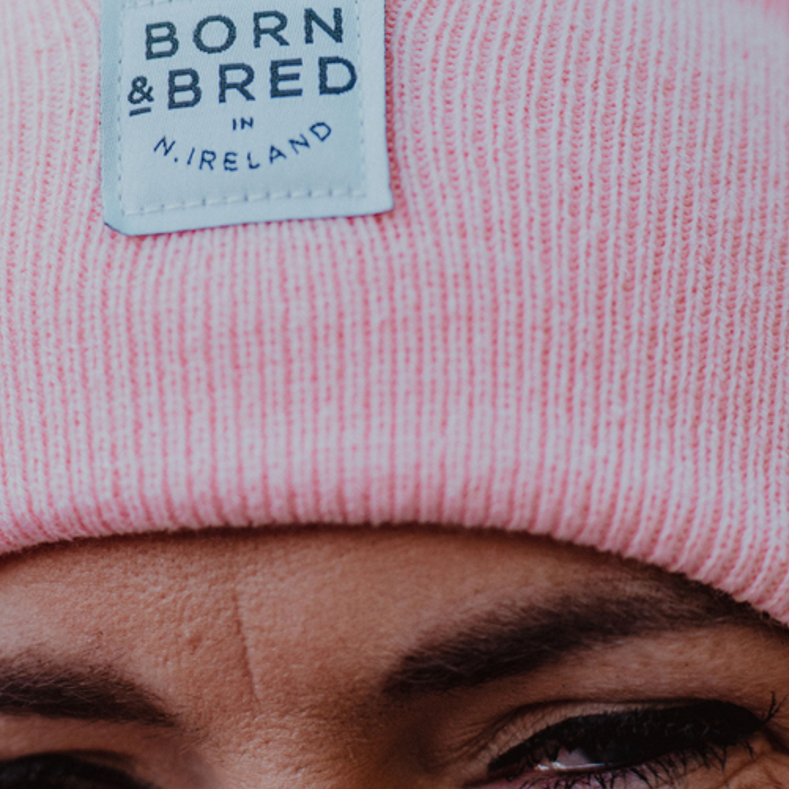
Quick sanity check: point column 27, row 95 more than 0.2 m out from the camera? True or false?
true
